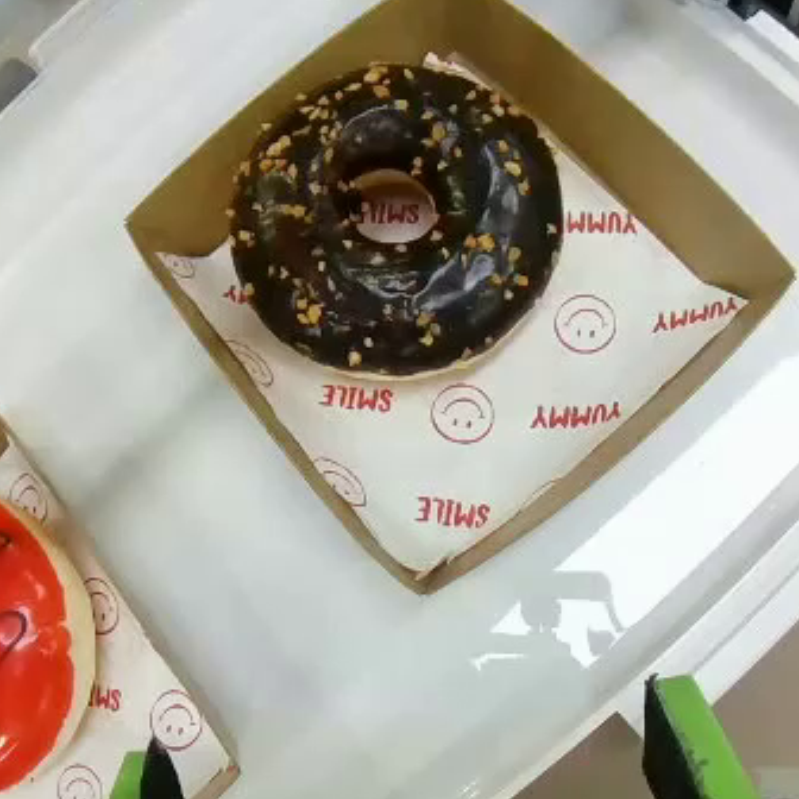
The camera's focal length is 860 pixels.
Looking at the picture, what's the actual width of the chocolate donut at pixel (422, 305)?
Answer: Around 89 mm, I'd say.
